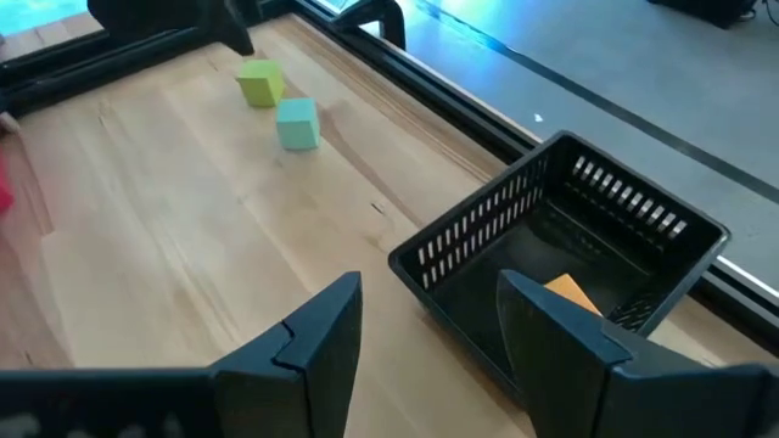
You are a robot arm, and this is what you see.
Operator: With pixel columns counted from the left edge, is the yellow-green block at pixel (261, 79)'s column minus the centre column negative or positive?
[A] positive
[B] negative
Robot: B
Operator: A person stands in front of the camera, facing it. Which of their hands, right or left, is farther from the black slotted plastic bin at pixel (569, 217)?
[A] right
[B] left
Robot: A
